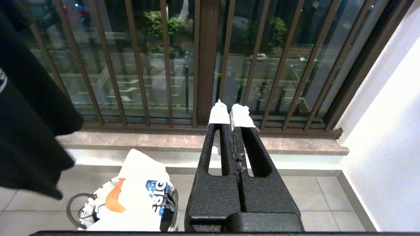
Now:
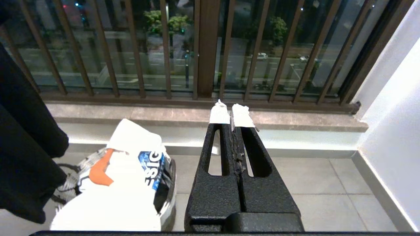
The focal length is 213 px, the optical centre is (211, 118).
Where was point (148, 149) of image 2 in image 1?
[154, 178]
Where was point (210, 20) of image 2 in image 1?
[207, 65]
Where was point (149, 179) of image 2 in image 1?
[156, 206]
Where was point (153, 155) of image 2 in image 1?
[159, 184]
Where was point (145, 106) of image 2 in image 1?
[150, 132]
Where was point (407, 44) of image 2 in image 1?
[378, 85]
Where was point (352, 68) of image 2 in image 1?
[334, 99]
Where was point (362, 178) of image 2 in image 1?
[345, 195]
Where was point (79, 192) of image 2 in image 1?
[97, 218]
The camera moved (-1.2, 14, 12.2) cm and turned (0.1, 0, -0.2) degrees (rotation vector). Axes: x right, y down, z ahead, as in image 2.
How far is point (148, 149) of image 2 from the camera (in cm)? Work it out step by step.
Match in image 1: (154, 178)
Lens distortion: small
Corrected for the turn = (154, 178) rotated by (-0.1, 0, 0.2) degrees = (154, 178)
Shift in y = 178 - 149 = 29 px
Pixels from centre = 178 - 118 = 60 px
Depth = (focal length * move down - pixels from centre * move ahead) / shift = (213 * 14 - 60 * 12.2) / 29 = (2982 - 732) / 29 = 2250 / 29 = 77.6 cm
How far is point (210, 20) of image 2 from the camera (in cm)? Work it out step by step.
Match in image 1: (207, 65)
Lens distortion: small
Corrected for the turn = (207, 65) rotated by (-0.1, 0, 0.2) degrees = (207, 65)
Shift in y = 65 - 20 = 45 px
Pixels from centre = 65 - 118 = -53 px
Depth = (focal length * move down - pixels from centre * move ahead) / shift = (213 * 14 - (-53) * 12.2) / 45 = (2982 - (-646.6)) / 45 = 3628.6 / 45 = 80.6 cm
